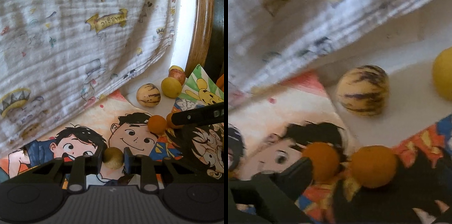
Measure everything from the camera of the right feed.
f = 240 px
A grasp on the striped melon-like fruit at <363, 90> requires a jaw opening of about 0.054 m.
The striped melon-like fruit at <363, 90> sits 0.218 m from the camera.
